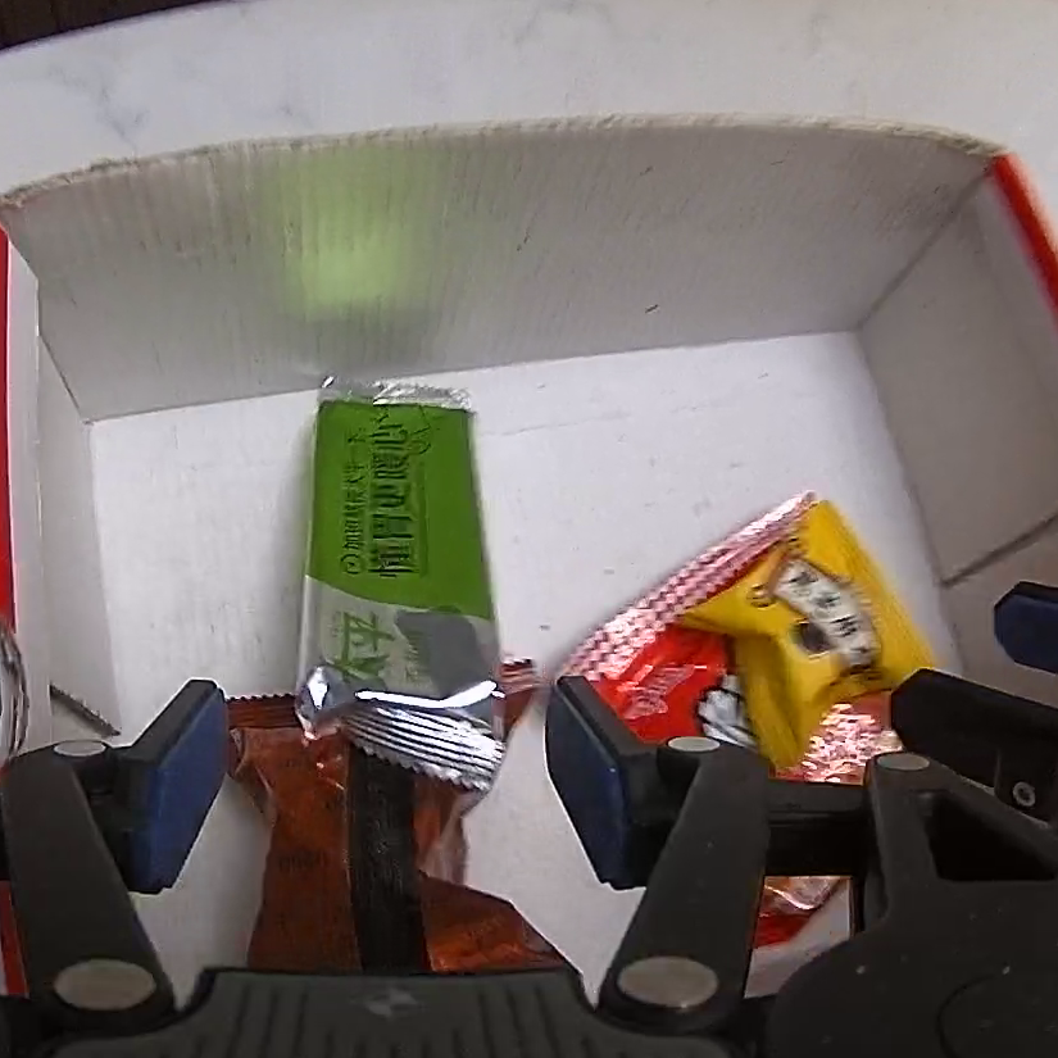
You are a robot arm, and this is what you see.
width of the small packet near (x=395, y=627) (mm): 45
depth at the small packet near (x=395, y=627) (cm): 22.3
